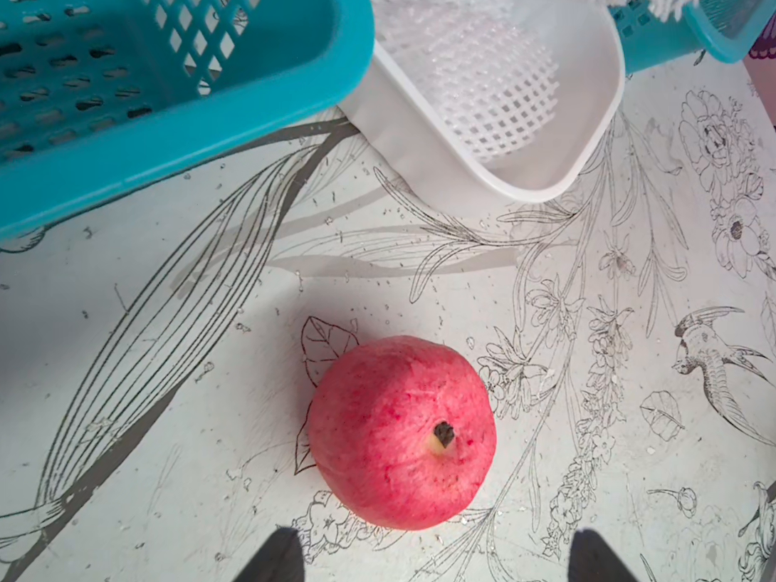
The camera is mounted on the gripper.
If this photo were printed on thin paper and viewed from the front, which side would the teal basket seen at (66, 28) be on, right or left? Left
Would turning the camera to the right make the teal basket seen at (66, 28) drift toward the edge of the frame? Yes
